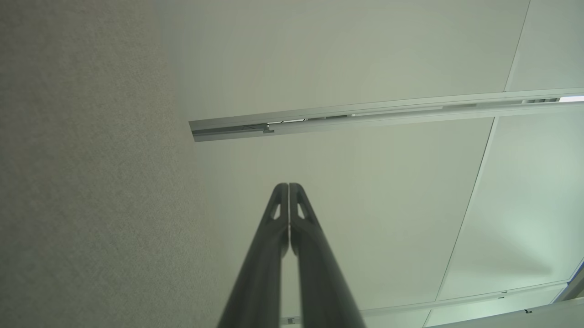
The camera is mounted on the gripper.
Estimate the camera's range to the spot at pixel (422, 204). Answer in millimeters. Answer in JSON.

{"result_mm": 822}

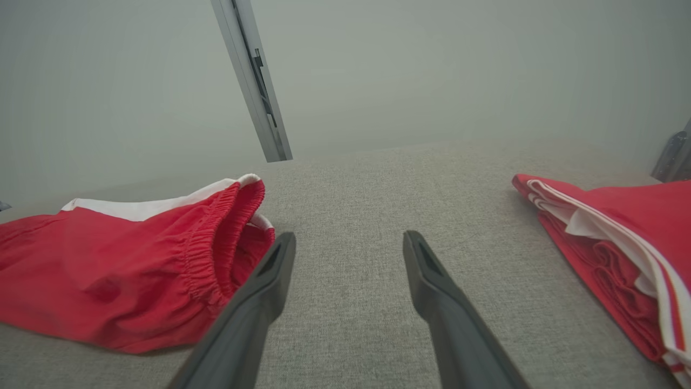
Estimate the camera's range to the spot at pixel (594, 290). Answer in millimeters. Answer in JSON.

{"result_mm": 156}

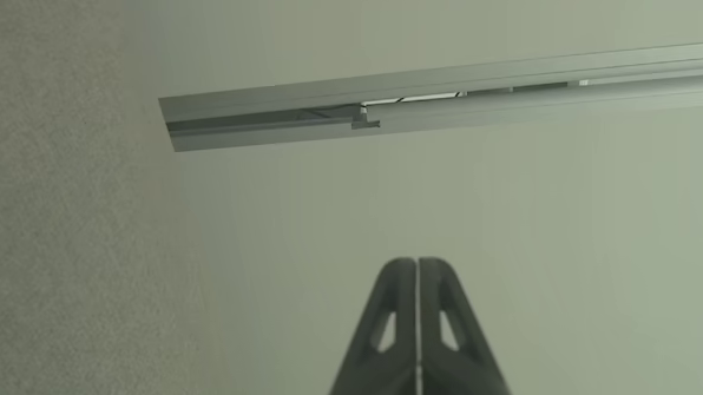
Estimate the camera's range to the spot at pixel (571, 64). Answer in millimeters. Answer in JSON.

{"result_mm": 664}

